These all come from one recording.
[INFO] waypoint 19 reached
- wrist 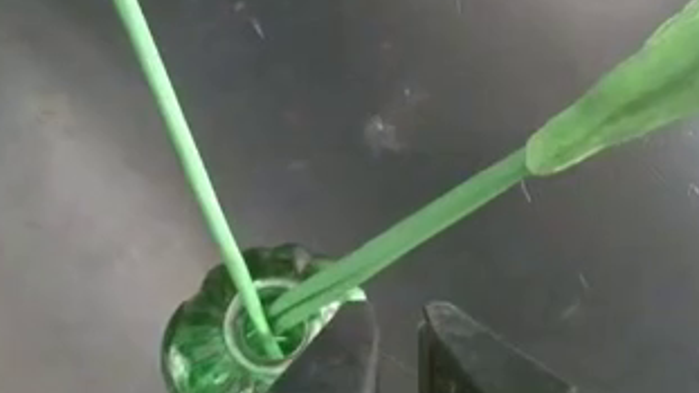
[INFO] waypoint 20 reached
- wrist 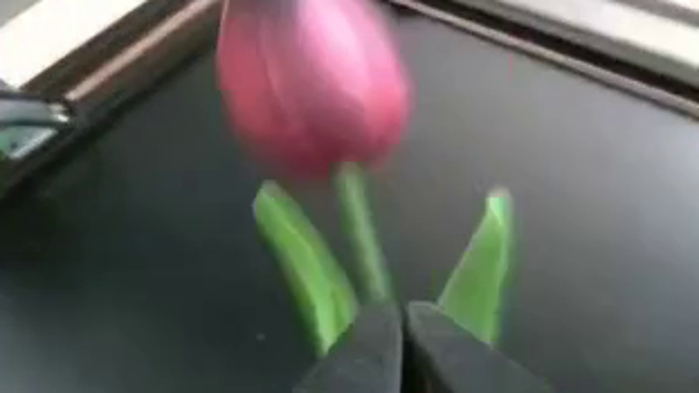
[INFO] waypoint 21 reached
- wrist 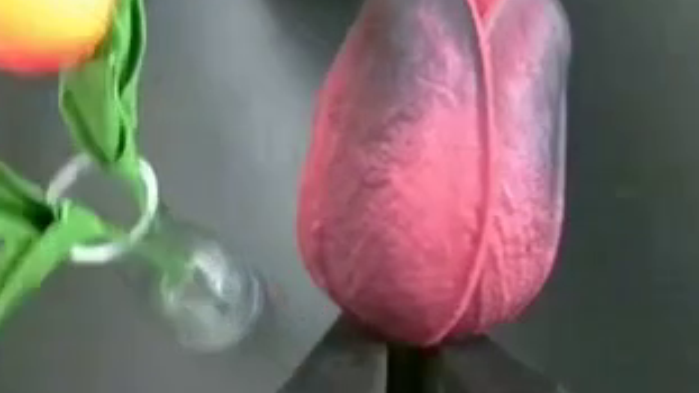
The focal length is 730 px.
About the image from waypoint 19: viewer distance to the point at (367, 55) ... 12 inches
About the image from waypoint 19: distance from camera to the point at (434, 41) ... 12 inches
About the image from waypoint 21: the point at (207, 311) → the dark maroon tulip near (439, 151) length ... 13 inches
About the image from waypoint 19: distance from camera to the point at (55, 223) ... 11 inches
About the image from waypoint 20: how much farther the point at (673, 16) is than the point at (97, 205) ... 58 inches
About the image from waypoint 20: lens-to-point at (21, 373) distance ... 17 inches
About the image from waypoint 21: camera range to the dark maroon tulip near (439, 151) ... 3 inches
